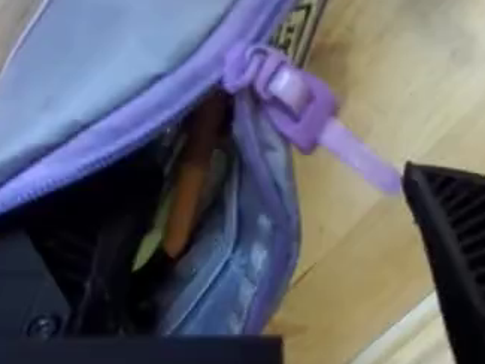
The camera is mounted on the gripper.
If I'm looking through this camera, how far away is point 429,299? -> Point 429,299 sits about 42.6 centimetres away.
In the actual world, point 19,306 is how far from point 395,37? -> About 21.0 centimetres apart.
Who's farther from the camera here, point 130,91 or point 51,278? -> Farther: point 130,91
